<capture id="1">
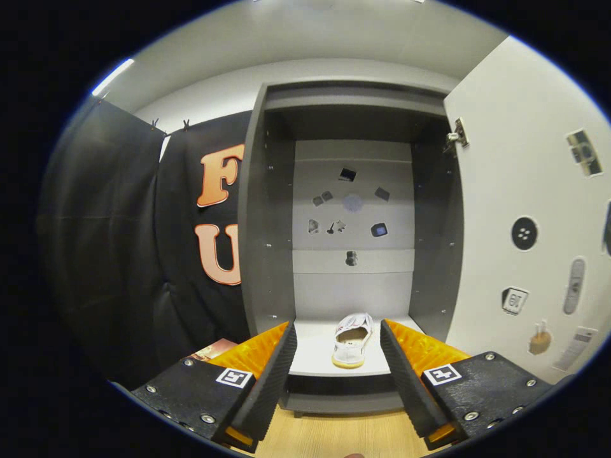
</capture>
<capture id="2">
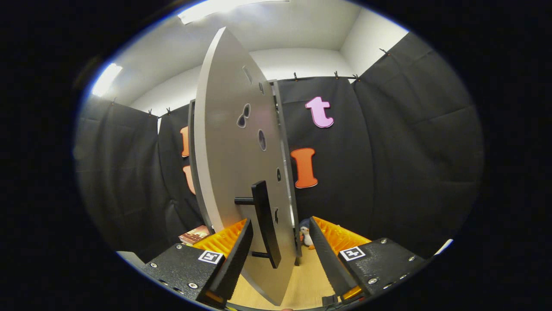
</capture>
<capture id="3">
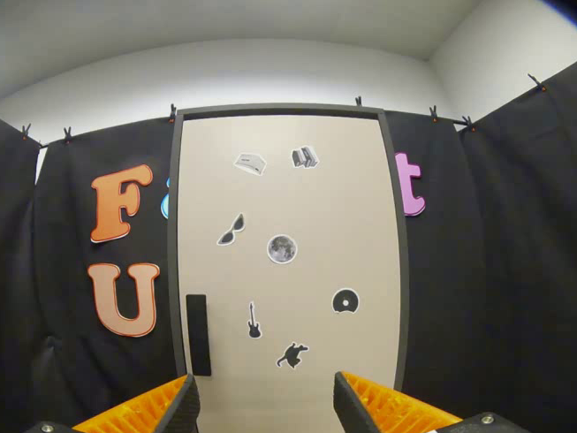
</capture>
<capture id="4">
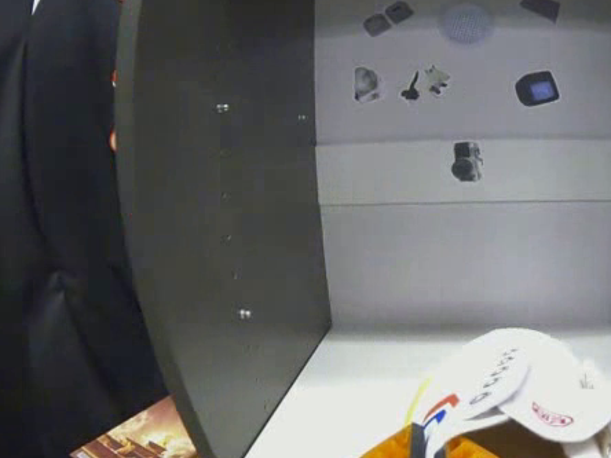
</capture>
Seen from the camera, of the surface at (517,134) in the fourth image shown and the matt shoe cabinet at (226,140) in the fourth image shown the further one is the surface at (517,134) in the fourth image shown.
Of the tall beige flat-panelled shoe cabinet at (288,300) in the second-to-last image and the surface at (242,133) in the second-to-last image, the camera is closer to the tall beige flat-panelled shoe cabinet at (288,300) in the second-to-last image.
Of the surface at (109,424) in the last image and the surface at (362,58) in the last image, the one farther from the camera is the surface at (109,424) in the last image.
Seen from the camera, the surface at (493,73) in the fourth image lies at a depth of 41.9 cm.
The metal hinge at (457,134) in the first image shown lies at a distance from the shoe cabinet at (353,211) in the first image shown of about 36.7 cm.
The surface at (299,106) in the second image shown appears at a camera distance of 101.1 cm.
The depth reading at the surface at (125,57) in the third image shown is 158.6 cm.
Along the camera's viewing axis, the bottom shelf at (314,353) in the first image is 36.8 cm out.
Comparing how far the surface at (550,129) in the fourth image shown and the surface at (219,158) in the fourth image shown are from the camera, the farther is the surface at (550,129) in the fourth image shown.
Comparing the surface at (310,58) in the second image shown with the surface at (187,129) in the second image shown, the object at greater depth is the surface at (310,58) in the second image shown.
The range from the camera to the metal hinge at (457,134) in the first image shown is 24.3 cm.
